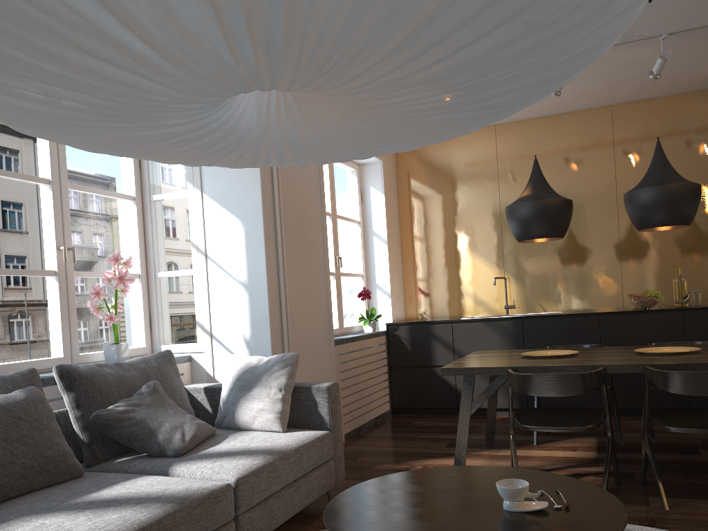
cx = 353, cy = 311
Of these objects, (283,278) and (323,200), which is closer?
(283,278)

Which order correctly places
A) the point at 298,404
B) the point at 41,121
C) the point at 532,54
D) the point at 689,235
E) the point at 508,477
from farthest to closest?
1. the point at 689,235
2. the point at 298,404
3. the point at 508,477
4. the point at 41,121
5. the point at 532,54

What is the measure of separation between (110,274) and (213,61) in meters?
3.14

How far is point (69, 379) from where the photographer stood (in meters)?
2.86

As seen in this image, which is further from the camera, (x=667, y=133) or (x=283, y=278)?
(x=667, y=133)

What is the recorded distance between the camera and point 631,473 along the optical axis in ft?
11.6

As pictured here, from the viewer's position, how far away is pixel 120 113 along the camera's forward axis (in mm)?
1112

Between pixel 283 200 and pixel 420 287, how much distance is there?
8.66 feet

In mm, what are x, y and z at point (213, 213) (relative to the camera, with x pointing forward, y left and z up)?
(4033, 928, 643)

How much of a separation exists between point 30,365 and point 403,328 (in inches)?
131

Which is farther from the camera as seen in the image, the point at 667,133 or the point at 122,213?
the point at 122,213

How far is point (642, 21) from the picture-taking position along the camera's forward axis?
3947 mm

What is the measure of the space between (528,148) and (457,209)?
2.94 ft

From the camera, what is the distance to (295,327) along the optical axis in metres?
4.21

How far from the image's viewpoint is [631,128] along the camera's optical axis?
564 cm

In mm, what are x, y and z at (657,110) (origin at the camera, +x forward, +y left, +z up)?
(5555, -2761, 1822)

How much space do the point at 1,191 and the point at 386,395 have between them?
49182 millimetres

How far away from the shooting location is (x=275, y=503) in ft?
8.90

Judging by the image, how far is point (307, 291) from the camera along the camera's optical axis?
14.5 feet

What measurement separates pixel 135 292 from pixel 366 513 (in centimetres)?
3036

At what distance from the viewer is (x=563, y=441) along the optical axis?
4.41 metres

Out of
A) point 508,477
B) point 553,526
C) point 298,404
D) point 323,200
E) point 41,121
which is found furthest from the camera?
point 323,200

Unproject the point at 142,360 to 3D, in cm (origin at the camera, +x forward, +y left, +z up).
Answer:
(335, 116, -27)
